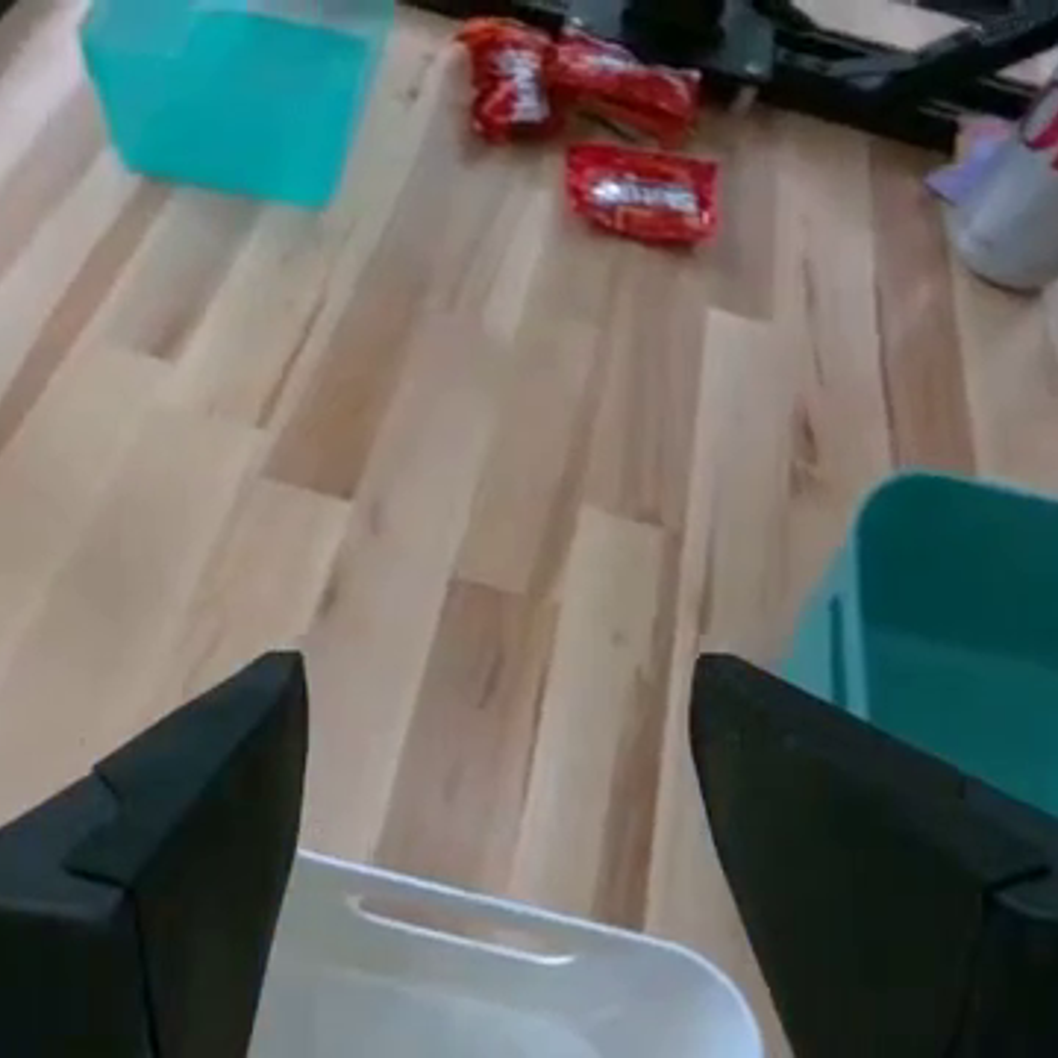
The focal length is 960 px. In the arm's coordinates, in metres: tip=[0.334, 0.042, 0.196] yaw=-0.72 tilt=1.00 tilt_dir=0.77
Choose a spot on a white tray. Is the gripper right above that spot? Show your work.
White tray: at (389, 988)
Where the gripper would land: (373, 1032)
Gap right in the image ≈ 0.004 m
Gap up in the image ≈ 0.012 m
Image right, in the arm's axes = (cos(yaw), sin(yaw)) = (cos(-0.72), sin(-0.72)) = (0.752, -0.659)
Image up, in the arm's axes = (-sin(yaw), cos(yaw)) = (0.659, 0.752)
Move = gap right * image right + gap up * image up = 0.004 * (0.752, -0.659) + 0.012 * (0.659, 0.752) = (0.011, 0.006) m
Target = tip + move = (0.334, 0.042) + (0.011, 0.006) = (0.345, 0.048) m
Length of the move = sqrt(0.011^2 + 0.006^2) = 0.013 m
Lined up (within 0.02 m)? 0.013 < 0.02, so yes
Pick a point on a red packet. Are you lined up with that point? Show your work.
Red packet: at (642, 192)
Where the gripper would land: (373, 1032)
Gap right in the image ≈ 0.126 m
Gap up in the image ≈ 0.394 m
Image right, in the arm's axes = (cos(yaw), sin(yaw)) = (cos(-0.72), sin(-0.72)) = (0.752, -0.659)
Image up, in the arm's axes = (-sin(yaw), cos(yaw)) = (0.659, 0.752)
Move = gap right * image right + gap up * image up = 0.126 * (0.752, -0.659) + 0.394 * (0.659, 0.752) = (0.354, 0.213) m
Target = tip + move = (0.334, 0.042) + (0.354, 0.213) = (0.688, 0.255) m
Length of the move = sqrt(0.354^2 + 0.213^2) = 0.413 m
Lined up (within 0.02 m)? 0.413 >= 0.02, so no
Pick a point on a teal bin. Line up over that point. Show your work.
Teal bin: at (251, 142)
Where the gripper would land: (373, 1032)
Gap right in the image ≈ -0.072 m
Gap up in the image ≈ 0.365 m
Image right, in the arm's axes = (cos(yaw), sin(yaw)) = (cos(-0.72), sin(-0.72)) = (0.752, -0.659)
Image up, in the arm's axes = (-sin(yaw), cos(yaw)) = (0.659, 0.752)
Move = gap right * image right + gap up * image up = -0.072 * (0.752, -0.659) + 0.365 * (0.659, 0.752) = (0.186, 0.322) m
Target = tip + move = (0.334, 0.042) + (0.186, 0.322) = (0.520, 0.364) m
Length of the move = sqrt(0.186^2 + 0.322^2) = 0.372 m
Lined up already (within 0.02 m)? 0.372 >= 0.02, so no
